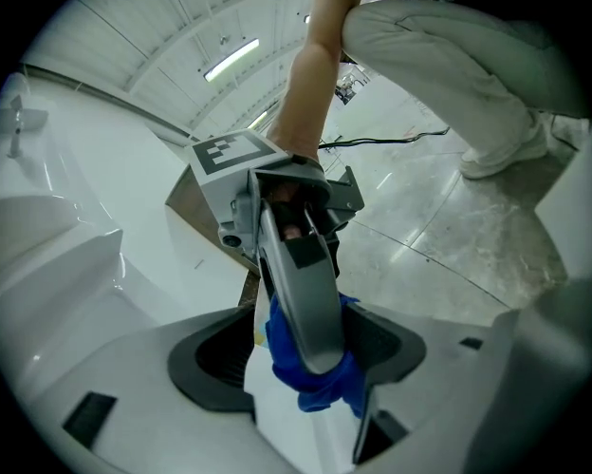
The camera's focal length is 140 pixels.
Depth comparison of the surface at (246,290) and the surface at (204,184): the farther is the surface at (246,290).
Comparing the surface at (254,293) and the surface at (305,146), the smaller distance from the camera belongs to the surface at (305,146).
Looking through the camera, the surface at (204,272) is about 0.604 m away.
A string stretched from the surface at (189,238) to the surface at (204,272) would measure 0.219 m.
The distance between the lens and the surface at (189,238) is 0.669 m.
